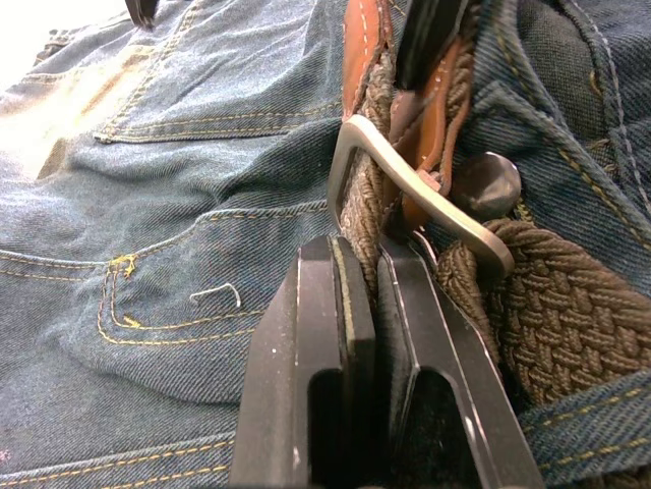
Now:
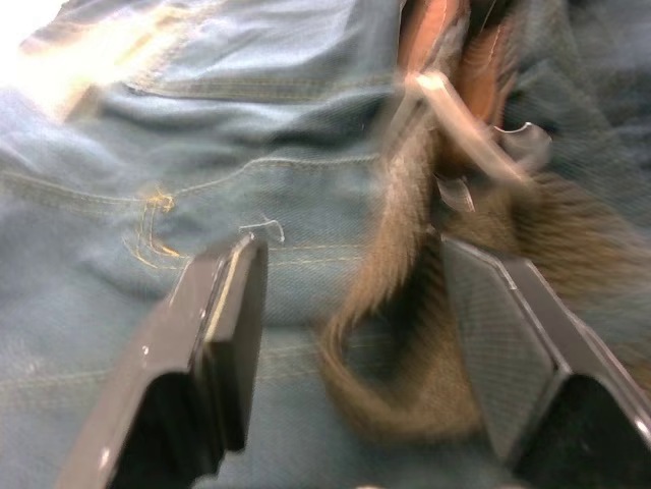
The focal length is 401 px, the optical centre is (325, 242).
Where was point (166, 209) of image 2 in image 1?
[127, 272]
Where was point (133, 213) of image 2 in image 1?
[97, 278]
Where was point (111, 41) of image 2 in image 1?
[83, 86]
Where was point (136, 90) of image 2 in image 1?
[102, 139]
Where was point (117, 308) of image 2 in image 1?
[80, 388]
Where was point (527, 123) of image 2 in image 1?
moved
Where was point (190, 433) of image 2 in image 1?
on the gripper
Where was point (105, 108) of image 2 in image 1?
[73, 161]
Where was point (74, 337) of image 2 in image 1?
[39, 423]
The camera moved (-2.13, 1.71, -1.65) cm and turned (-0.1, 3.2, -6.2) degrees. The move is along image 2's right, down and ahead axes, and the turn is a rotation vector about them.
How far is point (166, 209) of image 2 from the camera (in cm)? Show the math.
In image 1: (127, 272)
Lens distortion: small
Corrected for the turn = (127, 272) rotated by (0.1, -3.2, 6.2) degrees = (96, 249)
Disparity in x = 96 - 166 = -70 px
Pixels from centre = 96 - 325 = -229 px
Depth = (focal length · move right - pixels from centre · move ahead) / disparity = (401 · (-2.13) - (-229) · (-1.65)) / (-70) = (-854.13 - 377.85) / (-70) = -1231.98 / (-70) = 17.6 cm
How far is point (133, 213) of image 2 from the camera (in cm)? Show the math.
In image 1: (97, 278)
Lens distortion: small
Corrected for the turn = (97, 278) rotated by (0.1, -3.2, 6.2) degrees = (64, 252)
Disparity in x = 64 - 133 = -69 px
Pixels from centre = 64 - 325 = -261 px
Depth = (focal length · move right - pixels from centre · move ahead) / disparity = (401 · (-2.13) - (-261) · (-1.65)) / (-69) = (-854.13 - 430.65) / (-69) = -1284.78 / (-69) = 18.6 cm
